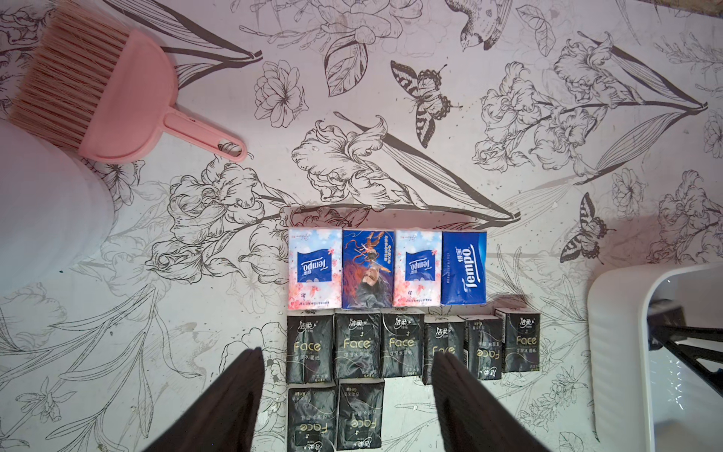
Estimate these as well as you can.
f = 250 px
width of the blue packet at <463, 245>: 4.6 centimetres
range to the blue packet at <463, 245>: 26.5 centimetres
